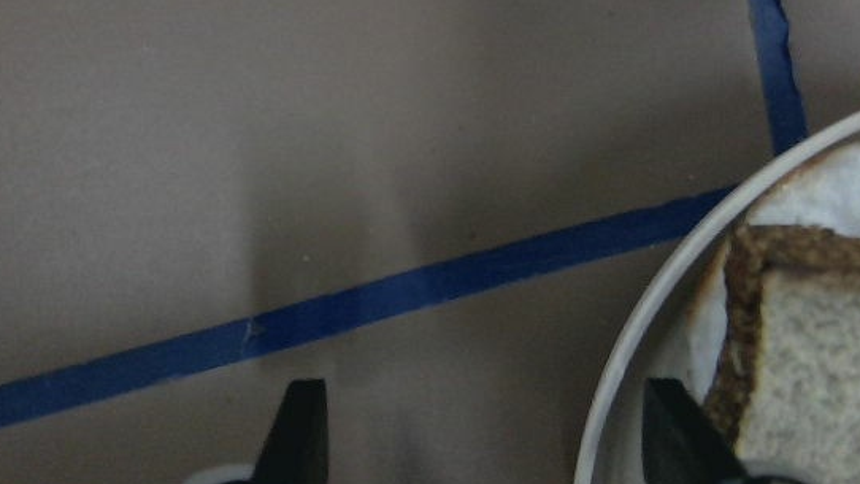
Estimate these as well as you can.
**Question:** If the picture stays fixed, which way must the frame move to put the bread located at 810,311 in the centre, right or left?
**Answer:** right

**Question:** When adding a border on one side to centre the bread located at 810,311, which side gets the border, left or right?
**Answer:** right

